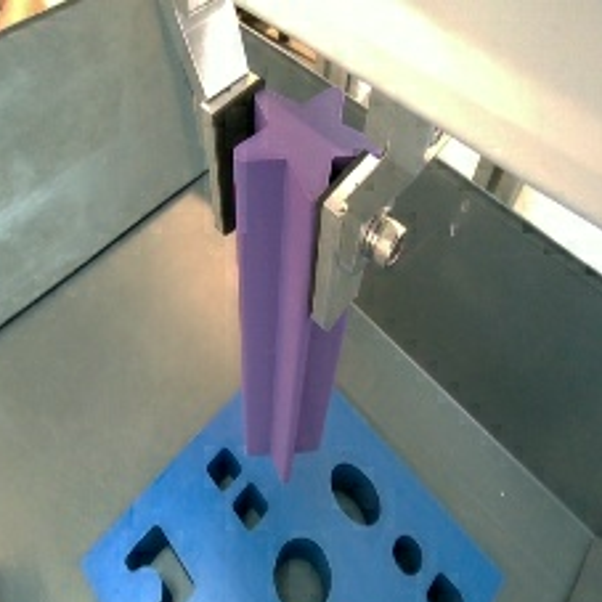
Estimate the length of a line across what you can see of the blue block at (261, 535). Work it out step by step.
Physical span ~ 27.8 cm
Edge pixels: (104, 535), (468, 535)
Span in the image = 468 - 104 = 364 px
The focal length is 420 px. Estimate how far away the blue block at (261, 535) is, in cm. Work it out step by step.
Distance from the camera = focal length * physical span / span in the image = 420 * 27.8 / 364 = 32.1 cm
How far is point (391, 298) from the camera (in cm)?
43.2
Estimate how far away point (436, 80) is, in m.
0.08
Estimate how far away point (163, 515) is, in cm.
32.0
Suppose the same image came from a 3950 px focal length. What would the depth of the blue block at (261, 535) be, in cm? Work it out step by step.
Distance from the camera = focal length * physical span / span in the image = 3950 * 27.8 / 364 = 301.7 cm
